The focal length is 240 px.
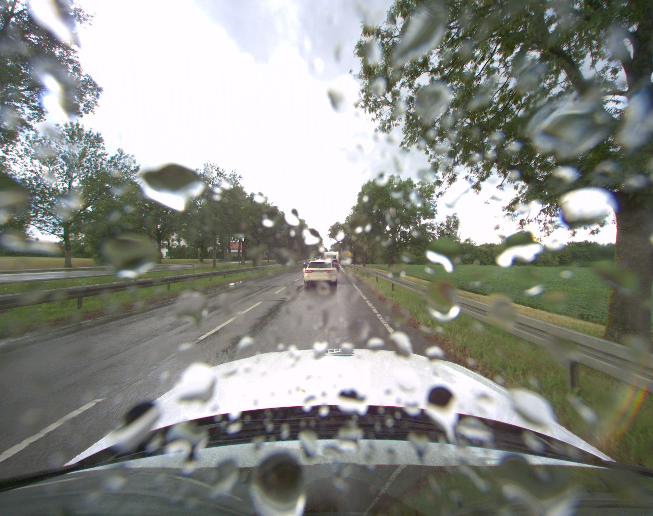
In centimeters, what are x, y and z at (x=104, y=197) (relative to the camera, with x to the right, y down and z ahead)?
(-2497, -639, 2697)

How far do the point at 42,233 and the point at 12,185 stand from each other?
15.5 ft

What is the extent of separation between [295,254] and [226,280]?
45731 millimetres

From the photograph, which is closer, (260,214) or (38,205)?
(38,205)

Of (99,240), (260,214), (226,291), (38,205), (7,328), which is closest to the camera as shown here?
(7,328)

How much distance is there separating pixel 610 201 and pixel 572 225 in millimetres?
4432

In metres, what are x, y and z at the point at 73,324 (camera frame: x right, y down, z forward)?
(-6.49, 1.68, 6.16)

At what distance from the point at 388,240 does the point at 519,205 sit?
16833 millimetres

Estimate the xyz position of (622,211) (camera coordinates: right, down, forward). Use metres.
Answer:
(5.88, -0.89, 4.92)

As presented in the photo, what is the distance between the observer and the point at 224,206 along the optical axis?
1229 inches

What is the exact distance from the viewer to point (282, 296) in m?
9.93

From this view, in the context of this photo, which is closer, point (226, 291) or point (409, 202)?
point (226, 291)

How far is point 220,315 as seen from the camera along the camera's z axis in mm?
6682

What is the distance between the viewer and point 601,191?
4.99m

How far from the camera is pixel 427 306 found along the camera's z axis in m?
6.63

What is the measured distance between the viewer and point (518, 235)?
30.5ft

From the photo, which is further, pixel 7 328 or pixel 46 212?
pixel 46 212

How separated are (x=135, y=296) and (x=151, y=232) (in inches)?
1336

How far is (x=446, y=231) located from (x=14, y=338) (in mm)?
24653

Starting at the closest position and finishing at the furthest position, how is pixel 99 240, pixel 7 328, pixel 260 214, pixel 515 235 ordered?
pixel 7 328, pixel 515 235, pixel 99 240, pixel 260 214

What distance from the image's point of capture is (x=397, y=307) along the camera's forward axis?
7.28m

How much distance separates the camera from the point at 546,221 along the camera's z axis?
8.86 meters

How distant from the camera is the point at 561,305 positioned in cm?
1349
